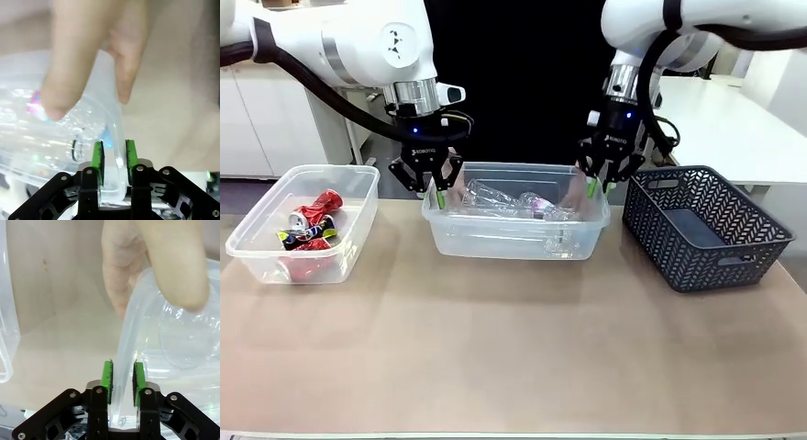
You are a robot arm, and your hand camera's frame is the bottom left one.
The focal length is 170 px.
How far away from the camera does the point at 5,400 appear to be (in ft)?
1.401

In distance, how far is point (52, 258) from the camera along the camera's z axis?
234 millimetres

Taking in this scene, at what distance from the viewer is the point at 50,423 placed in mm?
78

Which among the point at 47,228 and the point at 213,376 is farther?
the point at 213,376

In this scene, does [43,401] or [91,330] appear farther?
[43,401]

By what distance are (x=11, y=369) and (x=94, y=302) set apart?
6.84 inches

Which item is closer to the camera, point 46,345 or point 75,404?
point 75,404

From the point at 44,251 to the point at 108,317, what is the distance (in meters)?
0.157

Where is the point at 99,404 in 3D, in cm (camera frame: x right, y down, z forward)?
(-0.7, 4.4, 9.2)

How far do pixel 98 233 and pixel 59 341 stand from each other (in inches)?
8.16

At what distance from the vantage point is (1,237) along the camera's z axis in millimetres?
195

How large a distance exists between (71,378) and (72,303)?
183mm

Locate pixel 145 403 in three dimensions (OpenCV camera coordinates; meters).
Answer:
(0.022, 0.045, 0.094)

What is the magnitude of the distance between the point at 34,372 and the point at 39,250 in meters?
0.269

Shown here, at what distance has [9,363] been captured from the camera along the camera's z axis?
0.710 ft

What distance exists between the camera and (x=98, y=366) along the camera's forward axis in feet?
1.143

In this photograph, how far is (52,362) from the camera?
0.341 m

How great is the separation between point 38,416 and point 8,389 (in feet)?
1.383

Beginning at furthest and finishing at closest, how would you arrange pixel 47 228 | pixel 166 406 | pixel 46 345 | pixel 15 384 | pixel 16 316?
pixel 15 384, pixel 46 345, pixel 16 316, pixel 47 228, pixel 166 406

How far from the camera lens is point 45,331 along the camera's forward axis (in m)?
0.301

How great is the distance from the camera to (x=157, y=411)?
0.282 ft

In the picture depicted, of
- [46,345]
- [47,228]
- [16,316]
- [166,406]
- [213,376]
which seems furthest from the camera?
[46,345]

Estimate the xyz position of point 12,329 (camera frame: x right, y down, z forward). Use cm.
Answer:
(-17.7, -0.1, 26.7)
